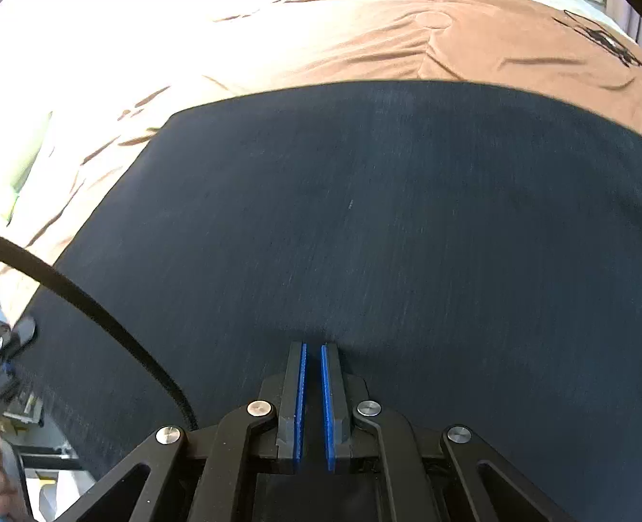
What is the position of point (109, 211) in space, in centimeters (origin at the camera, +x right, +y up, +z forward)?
(-18.9, 4.7, 22.0)

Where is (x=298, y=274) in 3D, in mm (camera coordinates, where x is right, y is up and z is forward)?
(-11, -7, 147)

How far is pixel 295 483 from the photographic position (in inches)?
4.00

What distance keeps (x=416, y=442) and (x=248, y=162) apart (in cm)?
19.0

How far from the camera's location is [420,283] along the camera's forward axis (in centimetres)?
13.3

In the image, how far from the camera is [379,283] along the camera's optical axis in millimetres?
137

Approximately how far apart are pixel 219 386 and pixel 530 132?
0.251 meters

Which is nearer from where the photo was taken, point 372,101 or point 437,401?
point 437,401

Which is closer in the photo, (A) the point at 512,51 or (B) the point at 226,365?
(B) the point at 226,365

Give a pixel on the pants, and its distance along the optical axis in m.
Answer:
(388, 221), 0.151 m

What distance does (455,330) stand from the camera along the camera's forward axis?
119 millimetres

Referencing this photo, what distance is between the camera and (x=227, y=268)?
0.518 ft

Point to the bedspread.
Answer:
[412,39]

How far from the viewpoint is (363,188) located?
0.164 meters

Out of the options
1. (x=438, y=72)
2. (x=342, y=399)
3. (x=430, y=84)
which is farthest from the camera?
(x=438, y=72)

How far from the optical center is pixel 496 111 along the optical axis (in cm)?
17.5

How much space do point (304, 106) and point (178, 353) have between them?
19.5cm

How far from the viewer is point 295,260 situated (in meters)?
0.152

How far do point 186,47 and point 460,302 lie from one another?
0.549m
